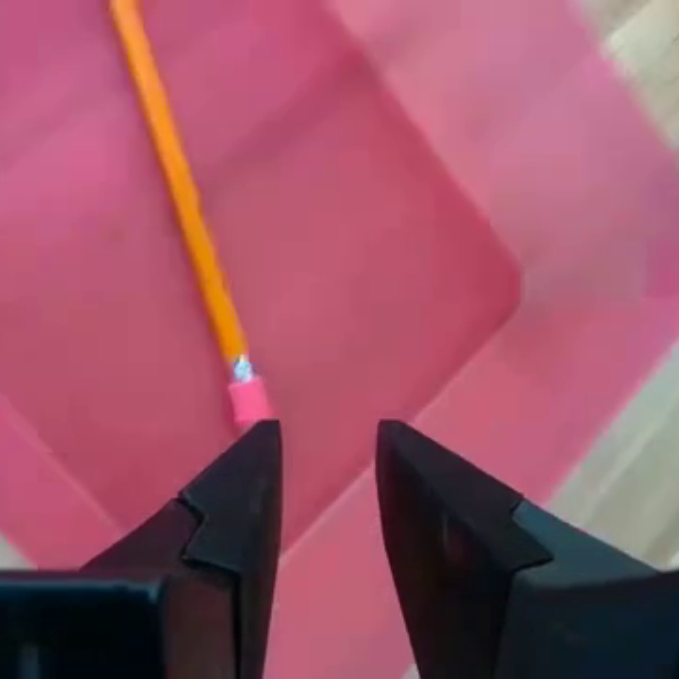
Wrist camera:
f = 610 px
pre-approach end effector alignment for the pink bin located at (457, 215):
53 millimetres to the right / 23 millimetres up.
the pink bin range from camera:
225 millimetres.
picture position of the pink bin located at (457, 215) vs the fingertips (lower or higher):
Higher.
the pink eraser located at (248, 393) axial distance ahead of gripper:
75 millimetres.
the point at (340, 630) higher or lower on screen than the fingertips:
Lower.
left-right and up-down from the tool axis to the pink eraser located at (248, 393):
21 millimetres to the left / 23 millimetres down.
